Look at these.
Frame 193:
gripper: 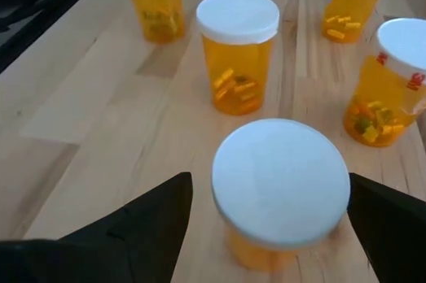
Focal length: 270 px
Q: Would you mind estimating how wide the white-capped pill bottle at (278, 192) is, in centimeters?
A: I'd put it at 4.4 cm.
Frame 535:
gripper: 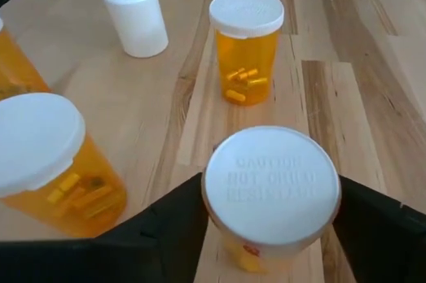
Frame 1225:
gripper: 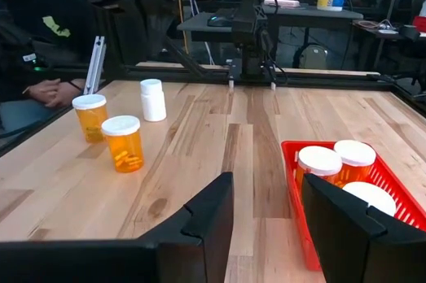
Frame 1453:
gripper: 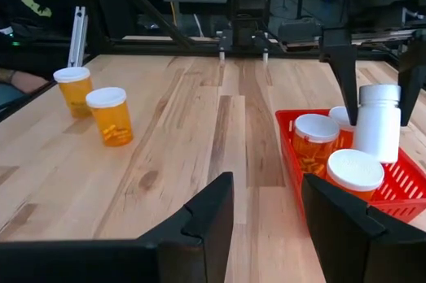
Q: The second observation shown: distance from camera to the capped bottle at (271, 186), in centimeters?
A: Depth: 8.8 cm.
